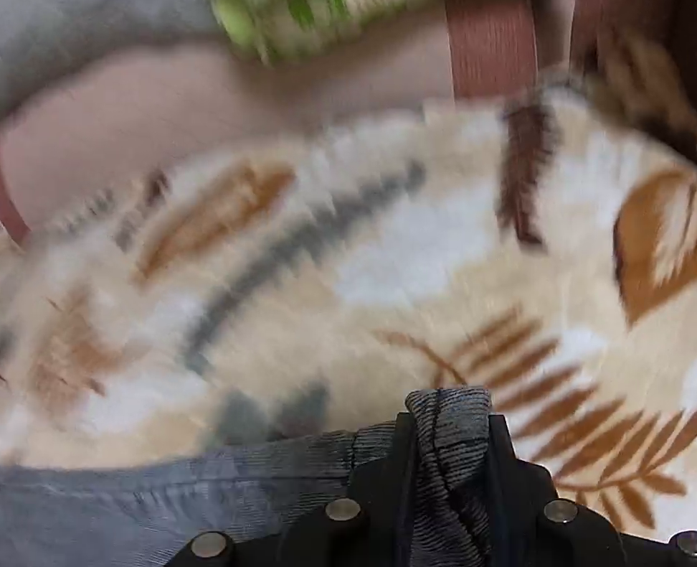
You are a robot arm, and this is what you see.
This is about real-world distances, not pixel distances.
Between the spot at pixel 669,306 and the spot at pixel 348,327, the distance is 20.6 centimeters.
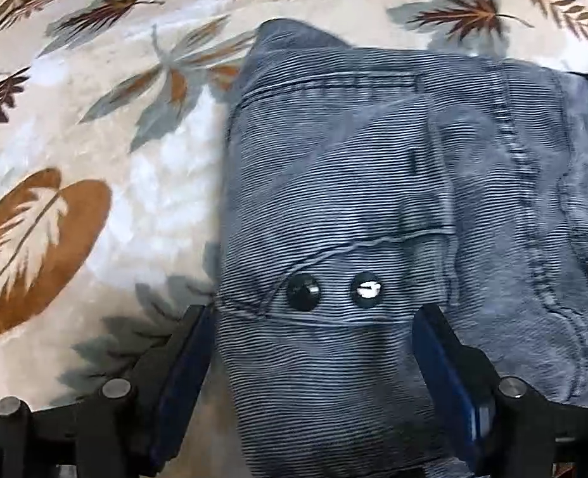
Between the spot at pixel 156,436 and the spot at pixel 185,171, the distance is 18.5 centimeters.
